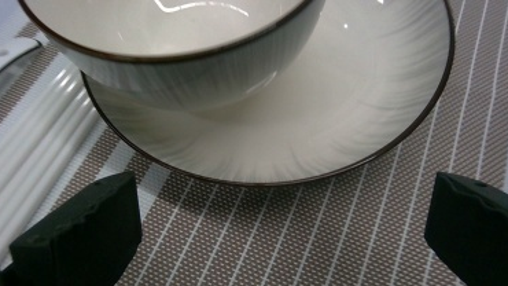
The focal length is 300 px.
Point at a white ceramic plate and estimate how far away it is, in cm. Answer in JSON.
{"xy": [353, 96], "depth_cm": 15.3}
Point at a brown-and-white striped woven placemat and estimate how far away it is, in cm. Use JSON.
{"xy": [306, 256], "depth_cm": 13.3}
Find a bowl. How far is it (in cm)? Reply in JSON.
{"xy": [191, 54], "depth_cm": 8.4}
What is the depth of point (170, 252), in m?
0.136
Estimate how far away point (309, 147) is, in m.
0.140
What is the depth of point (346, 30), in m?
0.169
